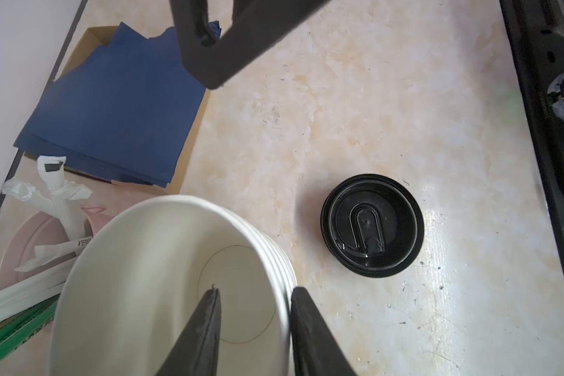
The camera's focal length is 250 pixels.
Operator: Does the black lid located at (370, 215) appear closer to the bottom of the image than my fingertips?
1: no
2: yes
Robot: 1
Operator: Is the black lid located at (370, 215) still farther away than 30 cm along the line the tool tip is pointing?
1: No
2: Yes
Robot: 1
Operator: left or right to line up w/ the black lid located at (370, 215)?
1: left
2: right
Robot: 2
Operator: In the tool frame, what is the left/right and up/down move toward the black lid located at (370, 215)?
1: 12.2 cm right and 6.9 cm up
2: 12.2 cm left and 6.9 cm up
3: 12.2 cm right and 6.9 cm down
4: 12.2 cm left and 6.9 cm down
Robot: 3
